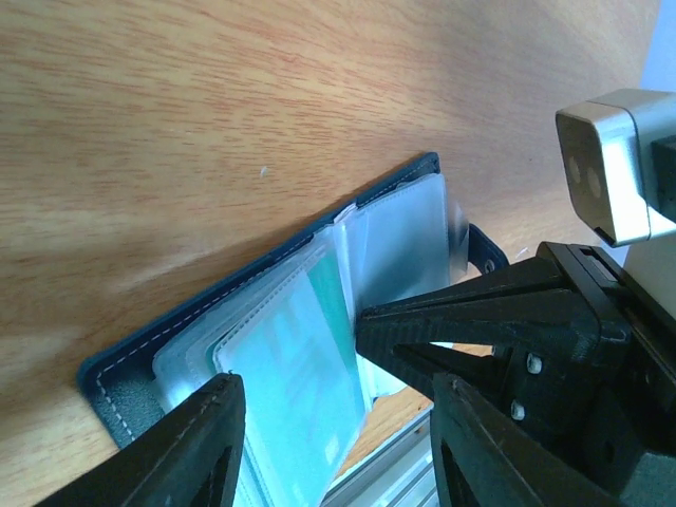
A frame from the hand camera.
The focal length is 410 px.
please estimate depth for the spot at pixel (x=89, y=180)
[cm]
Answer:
8.7 centimetres.
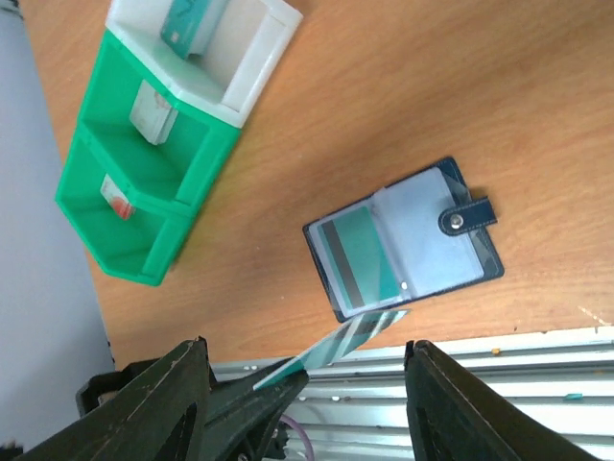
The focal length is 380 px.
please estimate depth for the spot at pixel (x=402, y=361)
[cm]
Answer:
35.4 centimetres.
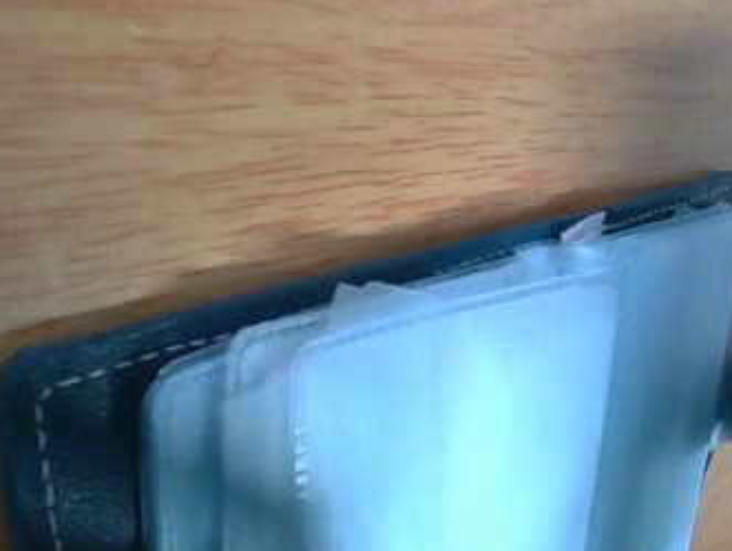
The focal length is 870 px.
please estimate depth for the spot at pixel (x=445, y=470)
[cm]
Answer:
11.3 centimetres.
